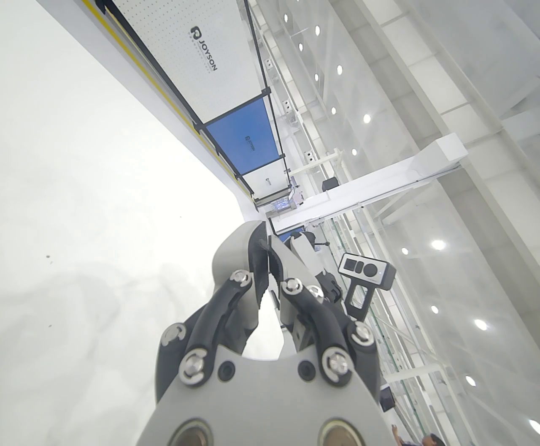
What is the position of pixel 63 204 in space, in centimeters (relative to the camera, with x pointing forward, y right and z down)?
(16.6, -17.8, -2.7)

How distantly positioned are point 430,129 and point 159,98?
3.33 m

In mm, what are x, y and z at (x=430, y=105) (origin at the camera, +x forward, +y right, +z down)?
(2352, 2108, -1638)

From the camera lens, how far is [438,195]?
2797 millimetres

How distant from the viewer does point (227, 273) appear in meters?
0.10

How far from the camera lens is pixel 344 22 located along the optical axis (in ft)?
10.93

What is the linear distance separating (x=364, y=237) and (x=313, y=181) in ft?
5.89

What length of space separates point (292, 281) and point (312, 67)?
6216 millimetres

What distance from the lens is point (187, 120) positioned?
6.385 ft

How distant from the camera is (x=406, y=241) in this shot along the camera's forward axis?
373.7 cm

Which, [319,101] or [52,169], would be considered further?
[319,101]

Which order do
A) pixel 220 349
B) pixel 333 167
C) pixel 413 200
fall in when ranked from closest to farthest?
pixel 220 349 < pixel 413 200 < pixel 333 167

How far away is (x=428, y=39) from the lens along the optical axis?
7.672 feet

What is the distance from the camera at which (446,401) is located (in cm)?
350.8

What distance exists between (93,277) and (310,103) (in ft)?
19.51

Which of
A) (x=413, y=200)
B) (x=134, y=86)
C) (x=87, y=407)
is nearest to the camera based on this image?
(x=87, y=407)

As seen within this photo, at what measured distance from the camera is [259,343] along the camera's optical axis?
1.543ft

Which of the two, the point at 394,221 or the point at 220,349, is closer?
the point at 220,349

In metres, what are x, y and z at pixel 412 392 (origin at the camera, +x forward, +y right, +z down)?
(4.041, 3.259, 3.466)

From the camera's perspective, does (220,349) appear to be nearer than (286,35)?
Yes

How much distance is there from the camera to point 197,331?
0.234 feet

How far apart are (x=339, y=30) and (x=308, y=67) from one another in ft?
4.46

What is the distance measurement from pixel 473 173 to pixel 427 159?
0.49m
